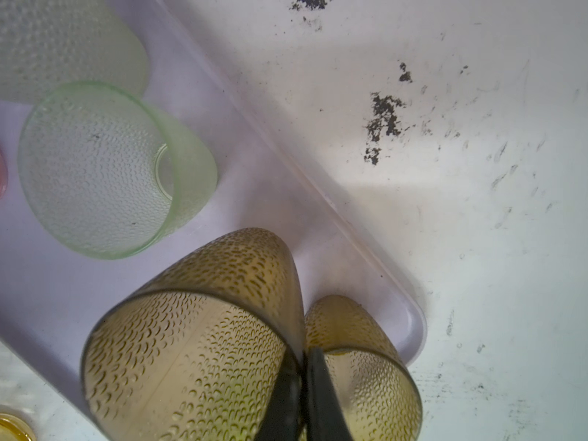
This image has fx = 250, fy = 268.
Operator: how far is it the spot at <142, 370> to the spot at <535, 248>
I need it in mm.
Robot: roughly 262 millimetres
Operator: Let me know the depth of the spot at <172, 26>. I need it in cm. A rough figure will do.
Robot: That's 17 centimetres.
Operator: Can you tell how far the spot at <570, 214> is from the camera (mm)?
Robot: Estimated at 177 millimetres.
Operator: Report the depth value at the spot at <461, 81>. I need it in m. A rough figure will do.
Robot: Looks like 0.17 metres.
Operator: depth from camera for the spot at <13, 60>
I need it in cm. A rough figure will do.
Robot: The spot at <13, 60> sits about 10 centimetres away.
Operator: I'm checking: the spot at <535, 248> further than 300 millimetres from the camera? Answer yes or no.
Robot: No.
